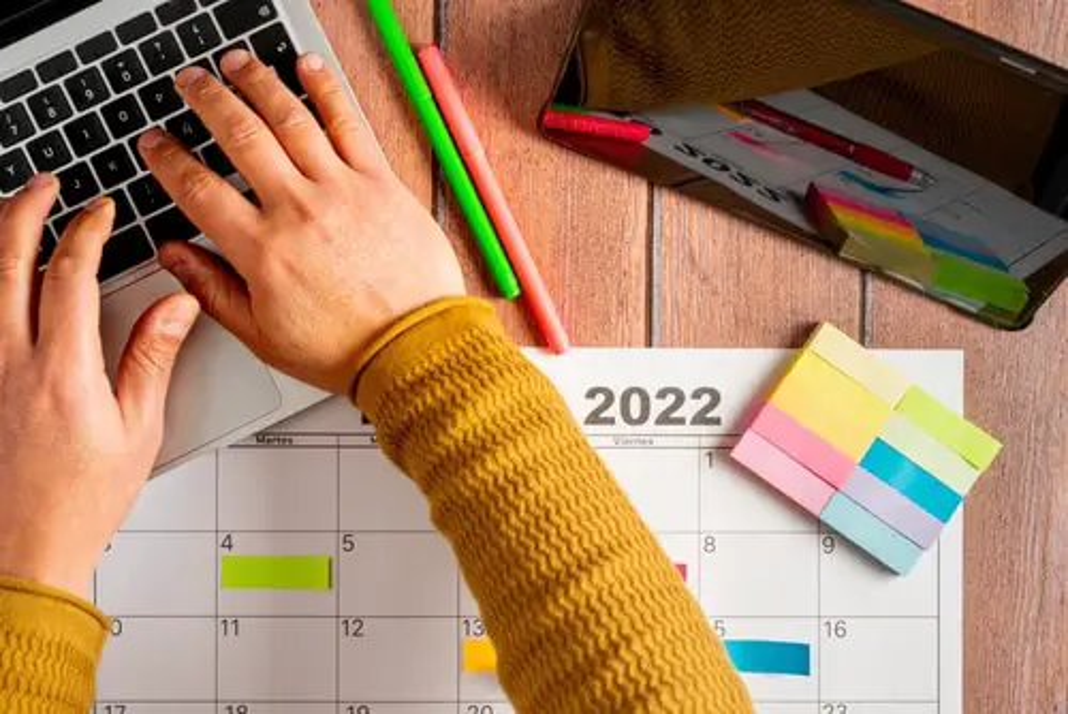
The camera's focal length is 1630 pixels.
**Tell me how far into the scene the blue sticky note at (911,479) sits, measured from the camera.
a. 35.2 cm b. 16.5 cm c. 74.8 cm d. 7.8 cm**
c. 74.8 cm

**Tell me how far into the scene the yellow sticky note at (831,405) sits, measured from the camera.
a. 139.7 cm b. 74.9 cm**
b. 74.9 cm

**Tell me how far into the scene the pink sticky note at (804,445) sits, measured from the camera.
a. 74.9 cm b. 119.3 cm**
a. 74.9 cm

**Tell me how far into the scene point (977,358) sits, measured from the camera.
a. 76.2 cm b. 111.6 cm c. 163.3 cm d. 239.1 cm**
a. 76.2 cm

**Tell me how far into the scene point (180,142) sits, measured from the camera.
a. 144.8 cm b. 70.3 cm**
b. 70.3 cm

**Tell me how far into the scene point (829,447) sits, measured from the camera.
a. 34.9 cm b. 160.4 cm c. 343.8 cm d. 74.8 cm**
d. 74.8 cm

